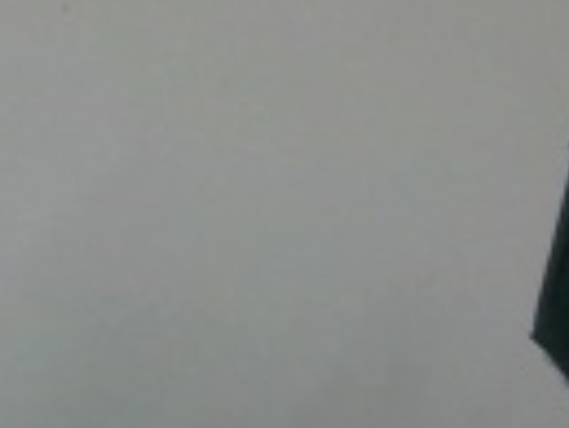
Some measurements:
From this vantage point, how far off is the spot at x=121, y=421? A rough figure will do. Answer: That's 15 centimeters.
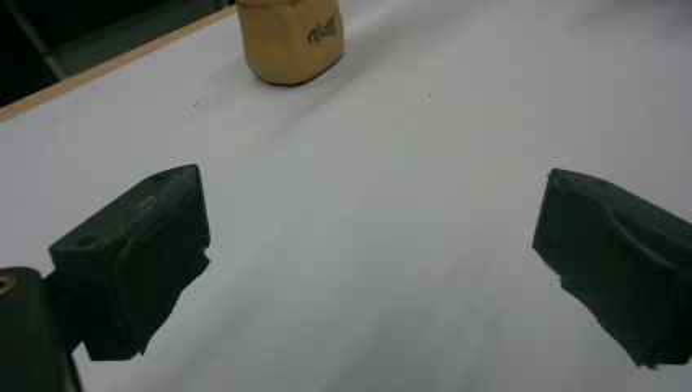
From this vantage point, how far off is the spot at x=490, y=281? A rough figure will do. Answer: That's 14 centimeters.
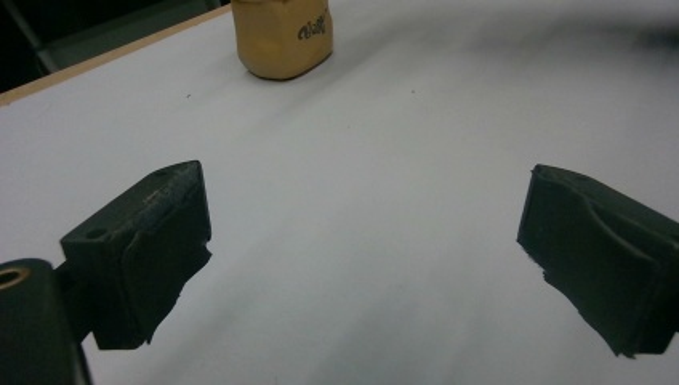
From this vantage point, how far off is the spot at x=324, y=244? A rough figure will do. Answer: That's 17 centimeters.
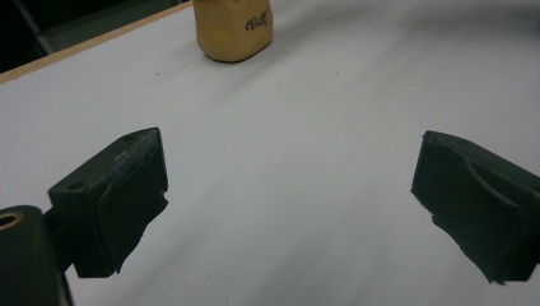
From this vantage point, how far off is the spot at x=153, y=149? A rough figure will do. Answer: That's 9 centimeters.
